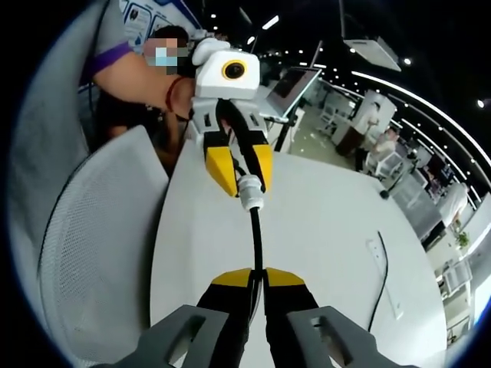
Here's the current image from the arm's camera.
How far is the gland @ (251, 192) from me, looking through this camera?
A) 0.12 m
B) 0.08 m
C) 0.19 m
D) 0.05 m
A

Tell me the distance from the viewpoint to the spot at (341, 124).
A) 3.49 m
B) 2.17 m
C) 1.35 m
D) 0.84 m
A

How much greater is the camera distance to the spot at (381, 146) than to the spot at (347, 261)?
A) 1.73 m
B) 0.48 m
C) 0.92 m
A

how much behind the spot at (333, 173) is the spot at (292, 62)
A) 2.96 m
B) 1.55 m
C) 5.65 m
A

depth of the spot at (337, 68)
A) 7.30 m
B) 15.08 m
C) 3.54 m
C

